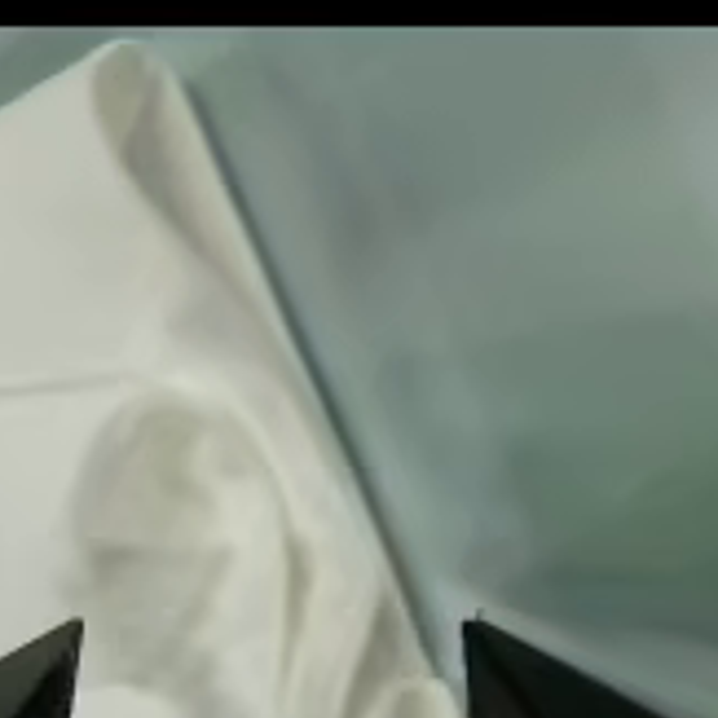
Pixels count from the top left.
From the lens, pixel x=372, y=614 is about 189 millimetres away.
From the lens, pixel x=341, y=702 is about 202 millimetres away.
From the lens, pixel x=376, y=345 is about 161 millimetres away.
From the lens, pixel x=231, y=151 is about 160 millimetres away.
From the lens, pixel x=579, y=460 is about 150 millimetres away.
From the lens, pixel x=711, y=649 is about 153 millimetres away.
